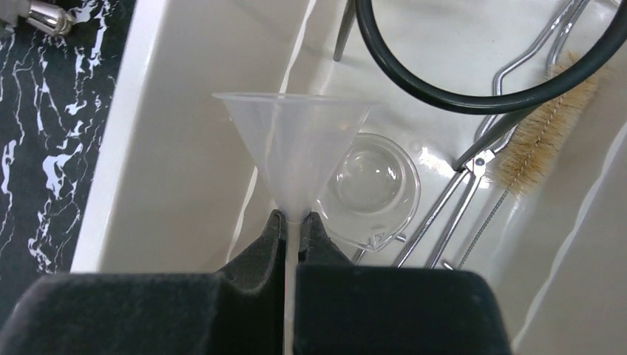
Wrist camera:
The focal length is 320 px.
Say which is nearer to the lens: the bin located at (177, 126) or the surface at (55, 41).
the bin located at (177, 126)
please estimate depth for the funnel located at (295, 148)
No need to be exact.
0.11 meters
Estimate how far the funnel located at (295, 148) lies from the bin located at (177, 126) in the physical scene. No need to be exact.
0.05 meters
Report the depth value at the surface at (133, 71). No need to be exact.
0.10 meters
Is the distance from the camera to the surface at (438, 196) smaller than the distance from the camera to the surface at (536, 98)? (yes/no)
no
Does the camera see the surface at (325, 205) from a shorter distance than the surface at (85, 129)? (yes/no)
yes
